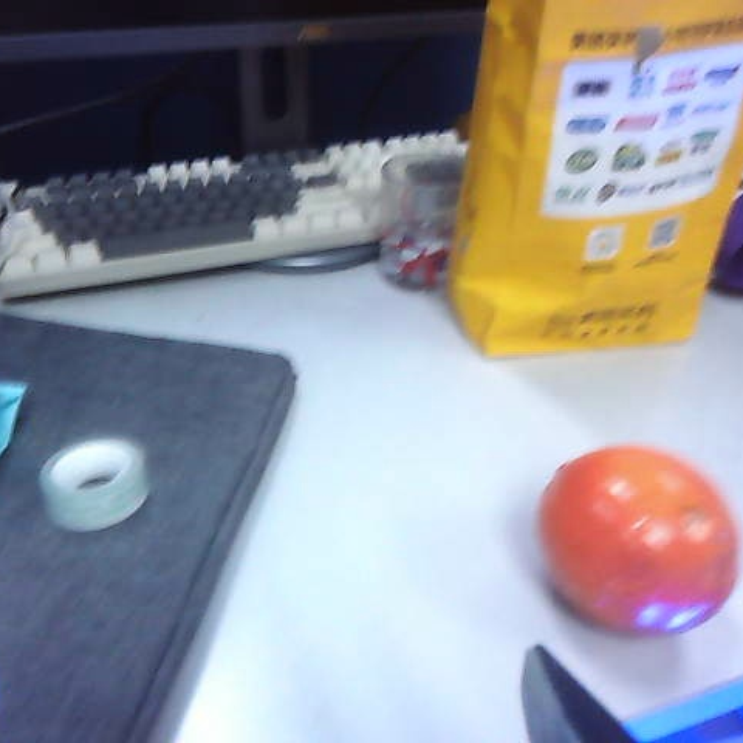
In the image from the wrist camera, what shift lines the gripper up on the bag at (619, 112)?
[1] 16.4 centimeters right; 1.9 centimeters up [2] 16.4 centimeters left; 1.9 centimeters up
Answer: 1
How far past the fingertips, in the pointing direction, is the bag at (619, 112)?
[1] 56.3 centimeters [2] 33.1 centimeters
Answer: 2
